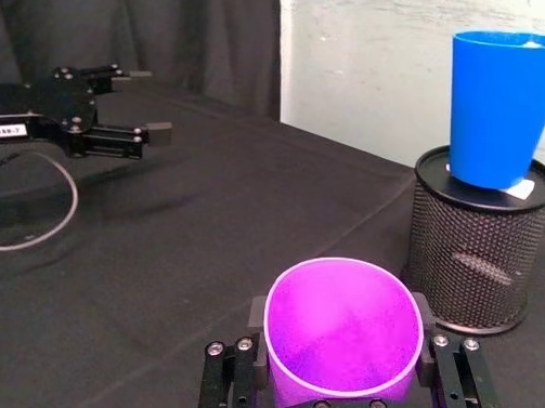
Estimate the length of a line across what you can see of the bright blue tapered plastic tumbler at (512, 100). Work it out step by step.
Actual size ≈ 9.3 cm
Edge pixels: (510, 187), (514, 33)
Size in pixels = √((514 − 510)² + (187 − 33)²) = 154 px
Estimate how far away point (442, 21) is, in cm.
71.8
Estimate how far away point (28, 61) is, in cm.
69.1
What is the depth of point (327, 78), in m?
0.93
